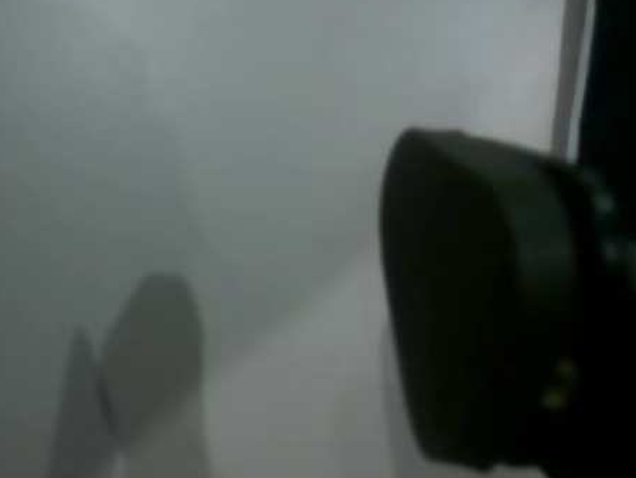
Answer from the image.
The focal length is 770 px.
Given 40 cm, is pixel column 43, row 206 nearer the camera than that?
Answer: Yes.
